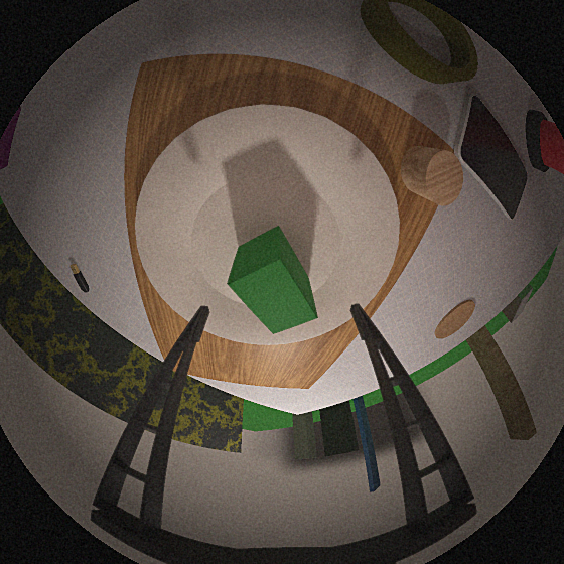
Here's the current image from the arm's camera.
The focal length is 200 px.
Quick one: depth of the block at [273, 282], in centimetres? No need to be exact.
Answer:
11 cm or so.
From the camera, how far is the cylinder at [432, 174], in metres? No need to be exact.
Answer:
Looks like 0.09 m.
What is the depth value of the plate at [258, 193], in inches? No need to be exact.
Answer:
The plate at [258, 193] sits about 5 in away.
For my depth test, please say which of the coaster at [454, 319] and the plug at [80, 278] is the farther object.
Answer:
The coaster is further.
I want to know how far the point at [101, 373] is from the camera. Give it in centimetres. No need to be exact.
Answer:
Around 30 cm.
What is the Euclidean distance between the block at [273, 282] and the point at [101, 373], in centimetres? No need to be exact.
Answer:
Straight line: 52 cm.
